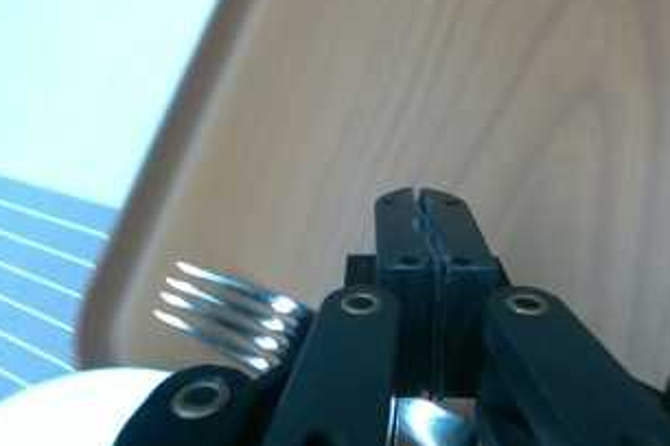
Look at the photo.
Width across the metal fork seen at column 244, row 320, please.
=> 2.2 cm
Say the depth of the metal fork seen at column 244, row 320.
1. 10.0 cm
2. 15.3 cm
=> 2. 15.3 cm
